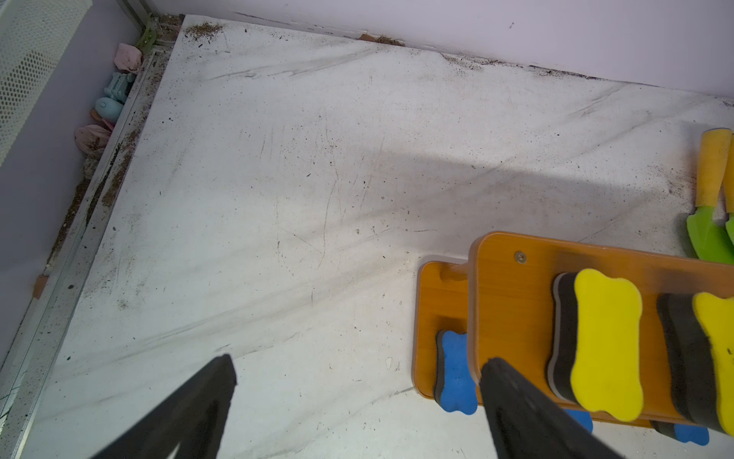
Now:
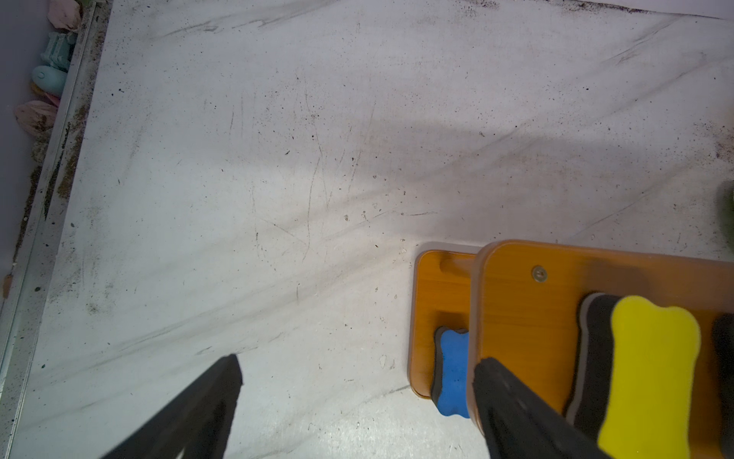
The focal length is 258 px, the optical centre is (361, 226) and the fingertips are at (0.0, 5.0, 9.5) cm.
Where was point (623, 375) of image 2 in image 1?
[586, 328]
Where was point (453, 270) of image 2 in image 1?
[452, 276]
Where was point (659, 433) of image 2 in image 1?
[617, 373]
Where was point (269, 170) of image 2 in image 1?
[292, 188]
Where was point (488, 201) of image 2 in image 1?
[480, 221]
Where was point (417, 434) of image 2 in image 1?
[421, 436]
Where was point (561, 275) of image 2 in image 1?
[537, 259]
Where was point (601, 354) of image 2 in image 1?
[569, 313]
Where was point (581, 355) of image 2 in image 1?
[556, 320]
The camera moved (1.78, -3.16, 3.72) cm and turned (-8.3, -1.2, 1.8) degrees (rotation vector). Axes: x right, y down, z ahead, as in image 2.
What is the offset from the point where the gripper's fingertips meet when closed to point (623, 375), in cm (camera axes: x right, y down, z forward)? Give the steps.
Same point in image 1: (586, 328)
Lens distortion: small
Without the rotation = (586, 328) rotated by (8.3, 1.2, -1.8) degrees = (588, 281)
Disparity in y = 281 - 375 = -94 px
Pixels from centre = 281 - 226 = 55 px
Depth = (focal length × move down - pixels from centre × move ahead) / disparity = (258 × (-3.16) - 55 × 3.72) / (-94) = (-815.28 - 204.6) / (-94) = -1019.88 / (-94) = 10.8 cm
Right of the camera ≈ 11.0 cm
Down from the camera ≈ 5.8 cm
From the fingertips = (right, down, depth) - fingertips = (11.0, 5.8, 10.8) - (0.0, 5.0, 9.5) = (11.0, 0.8, 1.3) cm
Between the fingers? no
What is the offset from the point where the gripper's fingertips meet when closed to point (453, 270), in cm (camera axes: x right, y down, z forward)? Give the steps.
Same point in image 1: (452, 276)
Lens distortion: small
Without the rotation = (452, 276) rotated by (8.3, 1.2, -1.8) degrees = (457, 235)
Disparity in y = 235 - 270 = -35 px
Pixels from centre = 235 - 226 = 9 px
Depth = (focal length × move down - pixels from centre × move ahead) / disparity = (258 × (-3.16) - 9 × 3.72) / (-35) = (-815.28 - 33.48) / (-35) = -848.76 / (-35) = 24.3 cm
Right of the camera ≈ 8.7 cm
Down from the camera ≈ 3.9 cm
From the fingertips = (right, down, depth) - fingertips = (8.7, 3.9, 24.3) - (0.0, 5.0, 9.5) = (8.7, -1.1, 14.8) cm
Between the fingers? no
